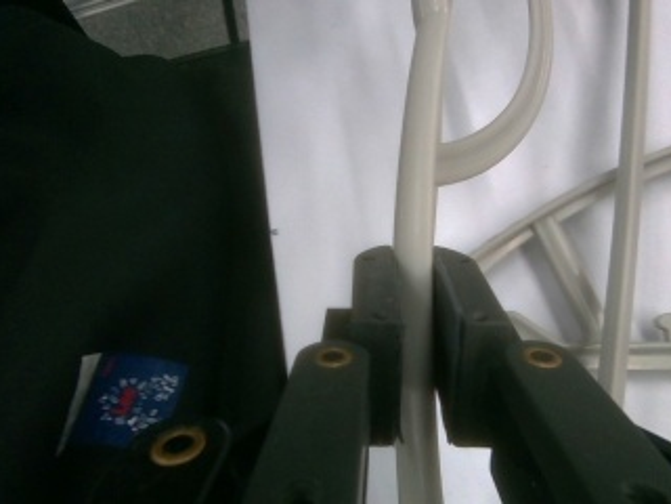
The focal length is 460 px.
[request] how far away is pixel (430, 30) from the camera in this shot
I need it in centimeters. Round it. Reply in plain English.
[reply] Pixel (430, 30) sits 11 cm from the camera.
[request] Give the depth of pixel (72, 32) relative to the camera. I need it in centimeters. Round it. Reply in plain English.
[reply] Pixel (72, 32) sits 29 cm from the camera.
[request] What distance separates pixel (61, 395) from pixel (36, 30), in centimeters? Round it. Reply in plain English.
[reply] In the real scene, pixel (61, 395) and pixel (36, 30) are separated by 21 cm, point to point.
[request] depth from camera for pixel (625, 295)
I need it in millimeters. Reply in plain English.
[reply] The range from the camera to pixel (625, 295) is 167 mm.
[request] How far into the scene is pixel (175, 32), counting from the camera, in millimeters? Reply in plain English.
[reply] The estimated depth of pixel (175, 32) from the camera is 1189 mm.
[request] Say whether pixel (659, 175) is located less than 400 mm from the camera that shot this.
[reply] yes
